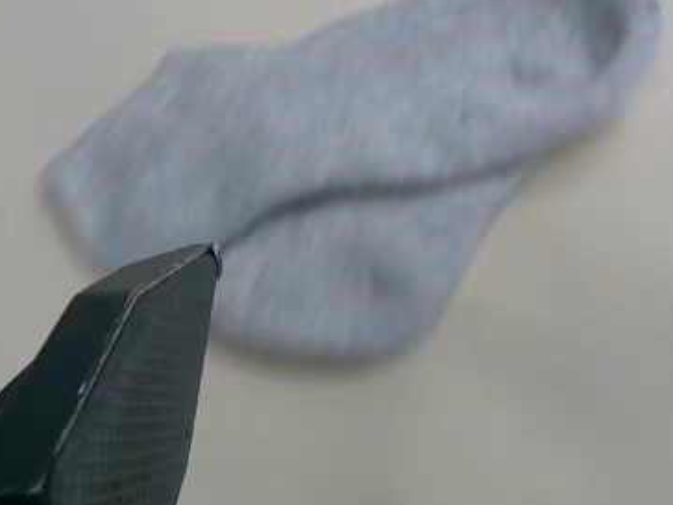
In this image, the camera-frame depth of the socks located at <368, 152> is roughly 20.2 cm.
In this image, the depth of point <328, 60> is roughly 22.9 cm.
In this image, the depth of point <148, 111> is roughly 23.4 cm.
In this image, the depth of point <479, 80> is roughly 20.8 cm.
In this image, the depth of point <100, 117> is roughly 23.7 cm.
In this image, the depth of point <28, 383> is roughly 6.6 cm.
